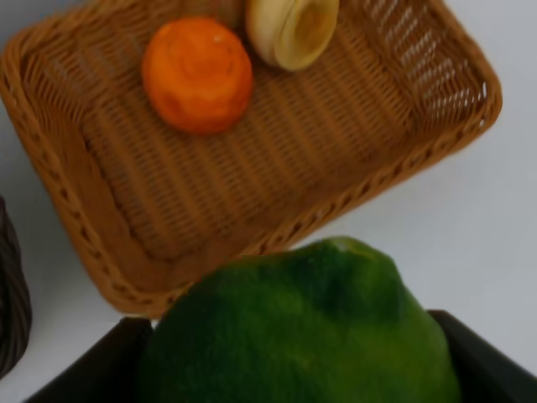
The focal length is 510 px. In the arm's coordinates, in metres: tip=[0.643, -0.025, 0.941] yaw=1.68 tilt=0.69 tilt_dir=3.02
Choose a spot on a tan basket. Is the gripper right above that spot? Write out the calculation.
Tan basket: pixel (75, 218)
Where the gripper would land: (286, 329)
Offset right in the image ≈ -0.083 m
Offset up in the image ≈ 0.064 m
Image right, in the arm's axes = (cos(yaw), sin(yaw)) = (cos(1.68), sin(1.68)) = (-0.109, 0.994)
Image up, in the arm's axes = (-sin(yaw), cos(yaw)) = (-0.994, -0.109)
Move = offset right · image right + offset up · image up = -0.083 · (-0.109, 0.994) + 0.064 · (-0.994, -0.109) = (-0.055, -0.089) m
Target = tip + move = (0.643, -0.025) + (-0.055, -0.089) = (0.588, -0.114) m
Length of the move = √((-0.055)² + (-0.089)²) = 0.105 m
Lined up (within 0.02 m)? 0.105 ≥ 0.02, so no
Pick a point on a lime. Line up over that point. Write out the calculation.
Lime: pixel (297, 331)
Where the gripper would land: (286, 329)
Offset right in the image ≈ -0.008 m (as if seen from straight overhead; perspective puts the point's pixel right of the landing spot)
Offset up in the image ≈ -0.002 m
Image right, in the arm's axes = (cos(yaw), sin(yaw)) = (cos(1.68), sin(1.68)) = (-0.109, 0.994)
Image up, in the arm's axes = (-sin(yaw), cos(yaw)) = (-0.994, -0.109)
Move = offset right · image right + offset up · image up = -0.008 · (-0.109, 0.994) + (-0.002) · (-0.994, -0.109) = (0.003, -0.008) m
Target = tip + move = (0.643, -0.025) + (0.003, -0.008) = (0.646, -0.033) m
Length of the move = √(0.003² + (-0.008)²) = 0.009 m
Already lined up (within 0.02 m)? 0.009 < 0.02, so yes
